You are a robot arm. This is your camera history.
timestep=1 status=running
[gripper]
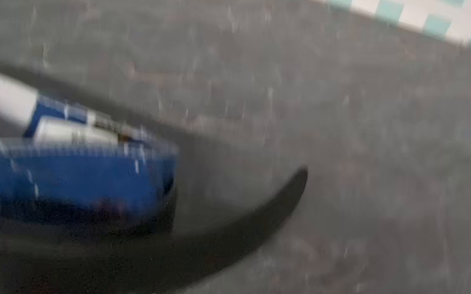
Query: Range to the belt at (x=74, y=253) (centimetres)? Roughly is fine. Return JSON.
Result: {"result_cm": 21}
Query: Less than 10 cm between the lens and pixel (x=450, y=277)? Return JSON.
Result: {"result": false}
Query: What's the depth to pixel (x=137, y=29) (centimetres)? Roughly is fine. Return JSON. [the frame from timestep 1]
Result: {"result_cm": 39}
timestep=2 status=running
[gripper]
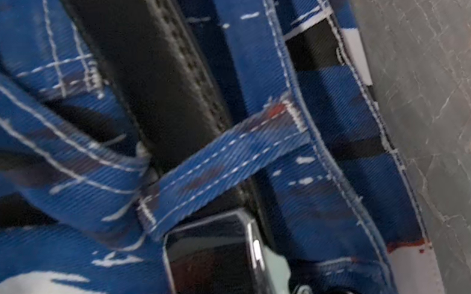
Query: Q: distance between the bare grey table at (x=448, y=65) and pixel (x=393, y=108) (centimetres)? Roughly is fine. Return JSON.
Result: {"result_cm": 6}
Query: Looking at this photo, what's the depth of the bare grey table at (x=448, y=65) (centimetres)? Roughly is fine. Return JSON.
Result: {"result_cm": 25}
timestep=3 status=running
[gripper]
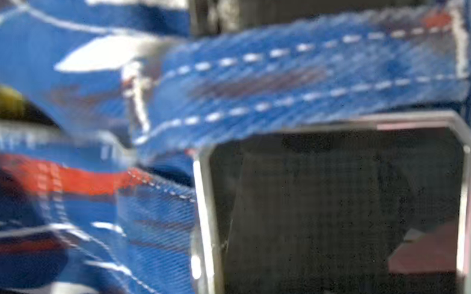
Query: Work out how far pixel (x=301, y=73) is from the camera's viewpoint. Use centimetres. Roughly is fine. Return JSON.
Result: {"result_cm": 6}
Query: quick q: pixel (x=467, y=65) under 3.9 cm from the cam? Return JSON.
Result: {"result": false}
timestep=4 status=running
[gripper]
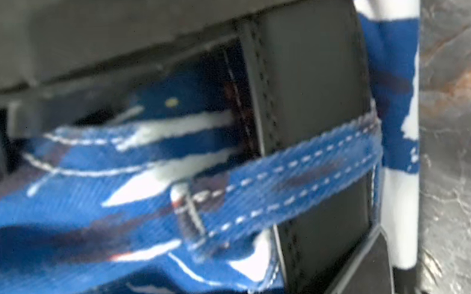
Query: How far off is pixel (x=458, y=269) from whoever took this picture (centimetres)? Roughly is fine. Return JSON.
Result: {"result_cm": 12}
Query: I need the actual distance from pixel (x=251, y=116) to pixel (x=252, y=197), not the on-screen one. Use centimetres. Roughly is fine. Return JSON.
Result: {"result_cm": 2}
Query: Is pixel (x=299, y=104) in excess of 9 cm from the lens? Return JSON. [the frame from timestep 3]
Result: {"result": false}
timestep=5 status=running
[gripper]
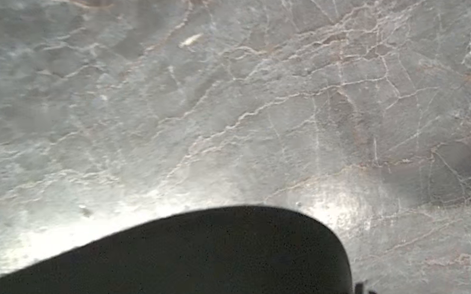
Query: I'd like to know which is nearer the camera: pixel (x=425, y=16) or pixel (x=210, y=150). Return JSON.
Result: {"result": "pixel (x=425, y=16)"}
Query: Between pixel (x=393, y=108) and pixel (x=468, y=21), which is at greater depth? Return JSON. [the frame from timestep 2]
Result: {"result": "pixel (x=468, y=21)"}
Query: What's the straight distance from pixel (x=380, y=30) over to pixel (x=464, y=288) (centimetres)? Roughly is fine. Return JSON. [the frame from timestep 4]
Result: {"result_cm": 8}
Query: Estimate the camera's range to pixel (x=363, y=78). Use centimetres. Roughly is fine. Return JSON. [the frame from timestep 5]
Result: {"result_cm": 16}
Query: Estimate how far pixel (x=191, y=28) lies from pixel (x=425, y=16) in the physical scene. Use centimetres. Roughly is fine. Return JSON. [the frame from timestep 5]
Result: {"result_cm": 9}
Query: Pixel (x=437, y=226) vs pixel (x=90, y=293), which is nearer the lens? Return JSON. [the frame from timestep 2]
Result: {"result": "pixel (x=90, y=293)"}
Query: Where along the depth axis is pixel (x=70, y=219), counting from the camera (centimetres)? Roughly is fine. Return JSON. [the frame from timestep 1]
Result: {"result_cm": 23}
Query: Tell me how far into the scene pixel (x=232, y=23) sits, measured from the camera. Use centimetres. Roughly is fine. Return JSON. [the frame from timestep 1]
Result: {"result_cm": 41}
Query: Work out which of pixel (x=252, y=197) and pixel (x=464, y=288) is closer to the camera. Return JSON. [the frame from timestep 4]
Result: {"result": "pixel (x=252, y=197)"}
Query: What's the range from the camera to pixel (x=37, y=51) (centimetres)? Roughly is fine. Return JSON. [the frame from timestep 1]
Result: {"result_cm": 36}
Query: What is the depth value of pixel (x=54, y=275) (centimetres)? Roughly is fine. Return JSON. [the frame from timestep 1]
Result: {"result_cm": 21}
